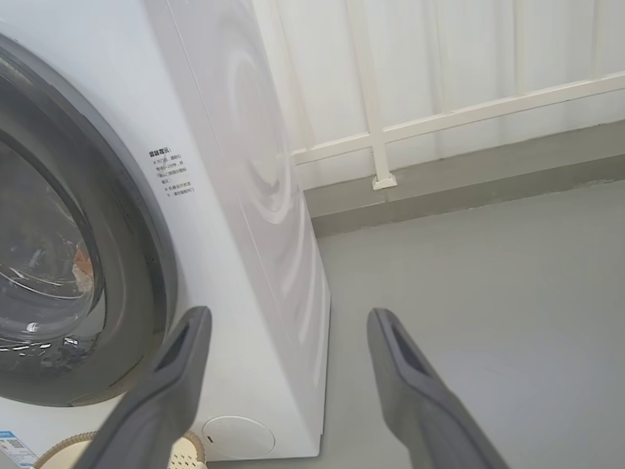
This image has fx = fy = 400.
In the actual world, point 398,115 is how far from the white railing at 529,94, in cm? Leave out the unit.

35.9

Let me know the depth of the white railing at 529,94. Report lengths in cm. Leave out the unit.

122.1

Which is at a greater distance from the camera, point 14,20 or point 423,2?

point 423,2

